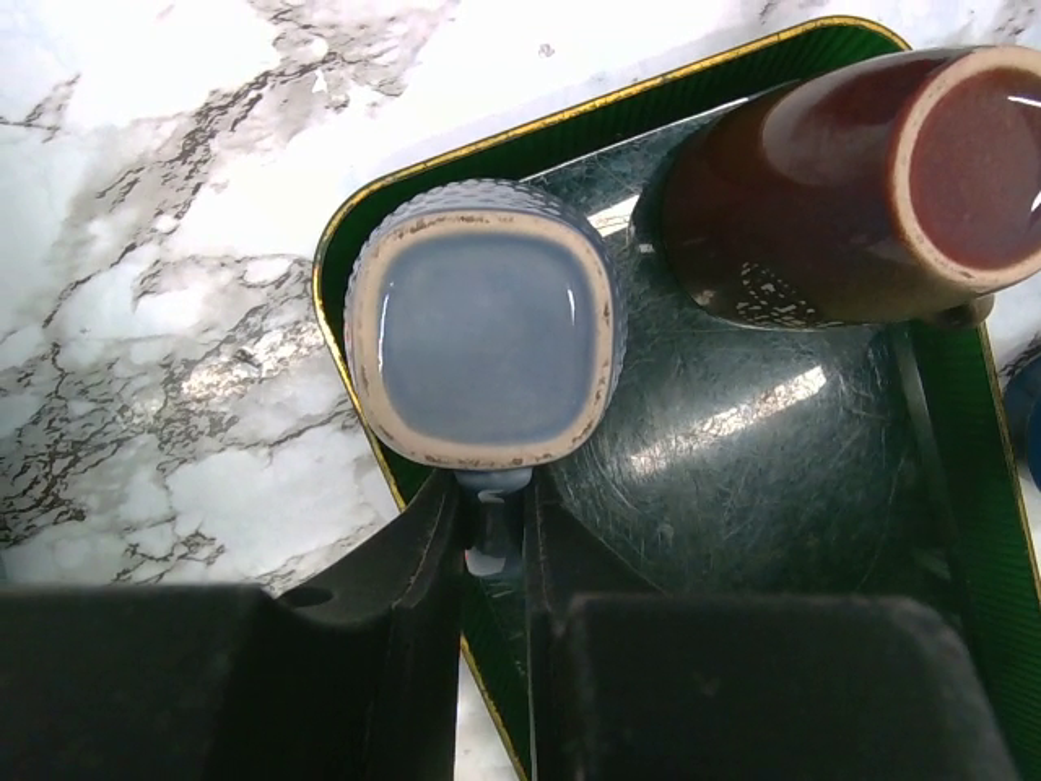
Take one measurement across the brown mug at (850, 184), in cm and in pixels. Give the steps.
Actual span ≈ 5.4 cm
Edge pixels: (847, 66), (855, 322)
Span in pixels = √((855 - 847)² + (322 - 66)²) = 256 px
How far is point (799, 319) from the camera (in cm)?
15.9
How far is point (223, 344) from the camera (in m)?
0.190
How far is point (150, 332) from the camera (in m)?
0.187
